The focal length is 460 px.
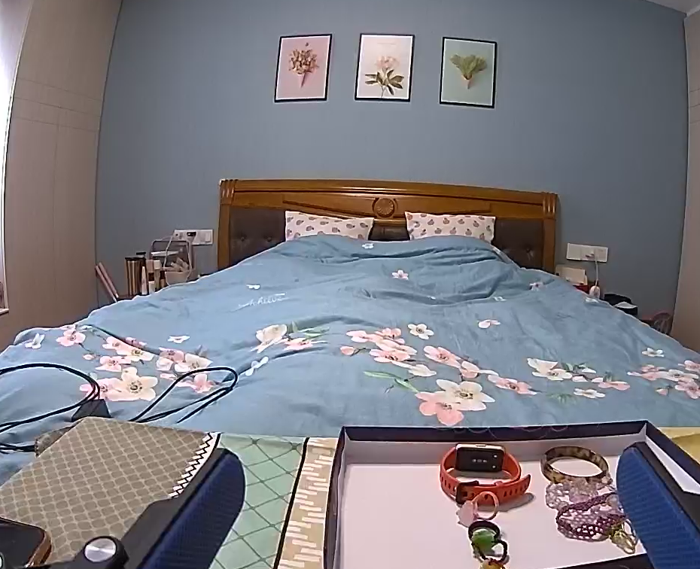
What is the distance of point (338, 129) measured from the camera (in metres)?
2.434

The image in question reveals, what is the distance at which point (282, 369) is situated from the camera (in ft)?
2.422

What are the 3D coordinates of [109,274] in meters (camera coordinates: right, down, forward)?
(-1.570, -0.090, 2.721)

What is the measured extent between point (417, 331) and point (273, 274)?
878 mm

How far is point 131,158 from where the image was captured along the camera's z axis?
8.518 ft

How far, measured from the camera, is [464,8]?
2.248m

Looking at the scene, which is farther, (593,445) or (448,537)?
(593,445)

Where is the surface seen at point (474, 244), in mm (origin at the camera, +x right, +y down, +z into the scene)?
(573, -191, 2097)

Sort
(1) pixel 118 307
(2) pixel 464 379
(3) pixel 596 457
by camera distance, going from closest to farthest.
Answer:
(3) pixel 596 457, (2) pixel 464 379, (1) pixel 118 307

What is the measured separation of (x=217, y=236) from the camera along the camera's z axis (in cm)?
250.1

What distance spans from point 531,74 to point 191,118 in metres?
1.950

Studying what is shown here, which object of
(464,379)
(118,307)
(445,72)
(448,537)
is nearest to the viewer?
(448,537)

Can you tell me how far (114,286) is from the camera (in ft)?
8.912

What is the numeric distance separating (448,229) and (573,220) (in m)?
0.780

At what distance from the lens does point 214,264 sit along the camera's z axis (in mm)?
2602

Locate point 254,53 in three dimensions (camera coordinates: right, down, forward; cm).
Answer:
(-59.5, -133.4, 242.1)

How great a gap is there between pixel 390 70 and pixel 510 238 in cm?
112.8

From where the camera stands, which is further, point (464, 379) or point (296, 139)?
point (296, 139)

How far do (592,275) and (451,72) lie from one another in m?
1.394

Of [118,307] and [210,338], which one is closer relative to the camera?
[210,338]

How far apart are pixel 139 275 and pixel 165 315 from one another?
4.410 ft

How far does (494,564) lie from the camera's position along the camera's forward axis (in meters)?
0.237

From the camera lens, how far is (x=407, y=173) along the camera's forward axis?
2.426 metres
